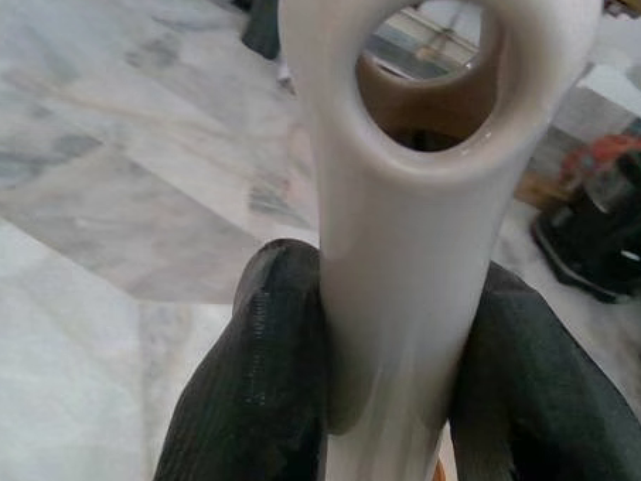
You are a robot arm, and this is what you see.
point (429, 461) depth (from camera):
9.6 centimetres.
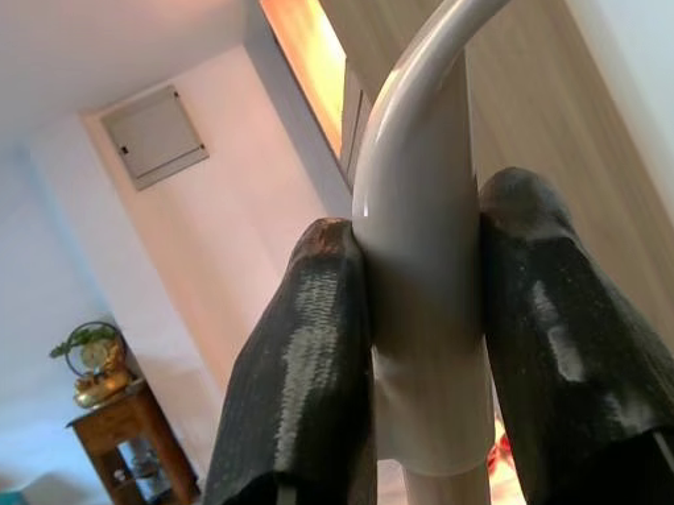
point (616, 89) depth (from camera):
100.8 centimetres.
